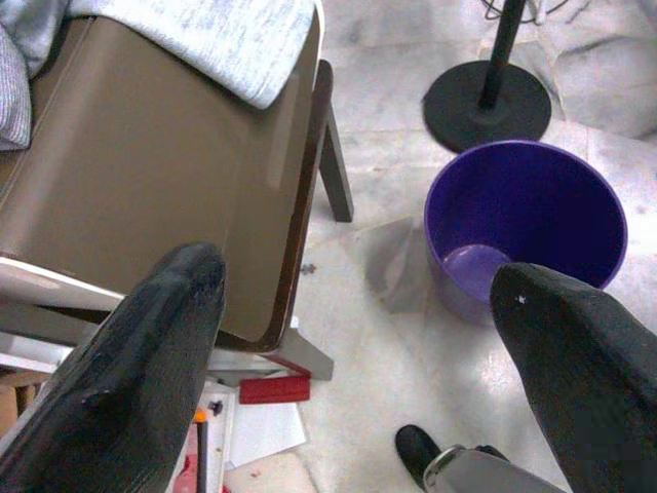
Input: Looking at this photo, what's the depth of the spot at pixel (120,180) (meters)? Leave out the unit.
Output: 0.212
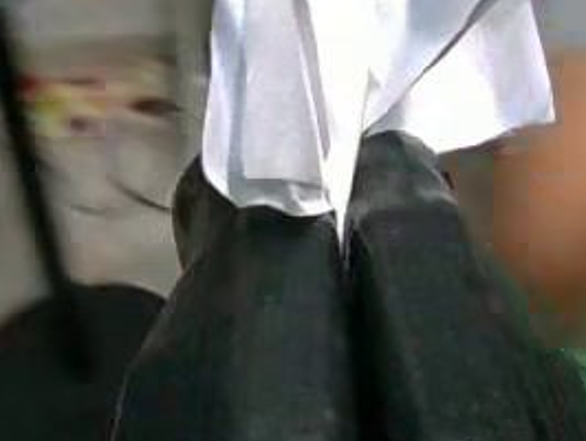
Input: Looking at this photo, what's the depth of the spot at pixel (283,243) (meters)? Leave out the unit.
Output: 0.071
